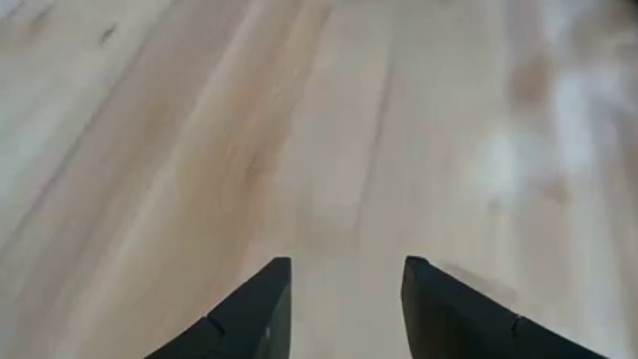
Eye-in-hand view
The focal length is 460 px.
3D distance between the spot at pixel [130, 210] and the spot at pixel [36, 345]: 2.2 inches
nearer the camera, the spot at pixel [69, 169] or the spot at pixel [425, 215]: The spot at pixel [69, 169]
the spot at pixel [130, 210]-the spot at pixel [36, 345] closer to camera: The spot at pixel [36, 345]
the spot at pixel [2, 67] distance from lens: 7.2 inches
